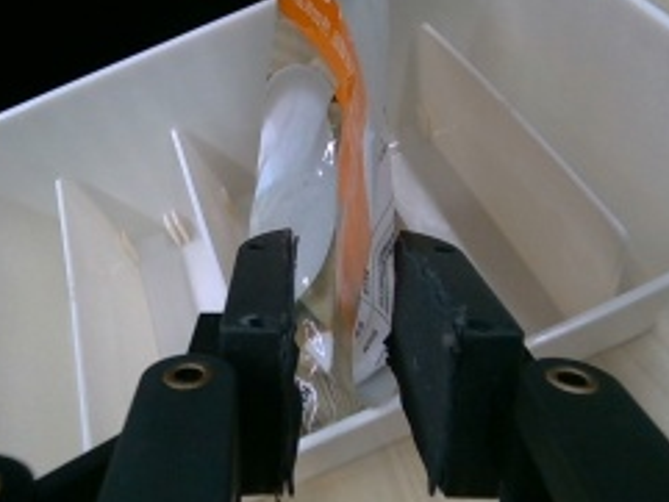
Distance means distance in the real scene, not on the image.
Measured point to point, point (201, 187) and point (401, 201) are nine centimetres apart.
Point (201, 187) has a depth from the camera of twenty-two centimetres.
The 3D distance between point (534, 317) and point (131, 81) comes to seventeen centimetres.
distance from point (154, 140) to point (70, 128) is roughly three centimetres
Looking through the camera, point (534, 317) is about twenty-three centimetres away.
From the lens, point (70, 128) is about twenty-two centimetres away.
